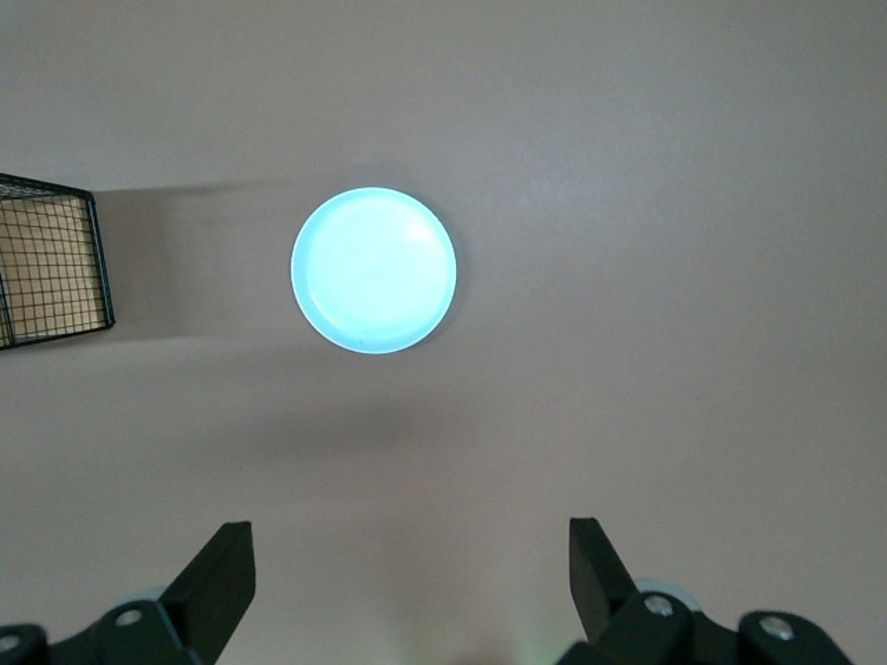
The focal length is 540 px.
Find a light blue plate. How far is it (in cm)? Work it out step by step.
Location: (374, 259)
Edge pixels: (373, 187), (373, 352)
Size in pixels = 352 − 187 = 165 px
Physical size ≈ 18.6 cm
Depth = focal length × physical size / size in pixels = 540 × 18.6 / 165 = 60.9 cm
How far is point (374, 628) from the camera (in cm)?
68.6
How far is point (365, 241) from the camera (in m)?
0.610
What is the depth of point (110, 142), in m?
0.600
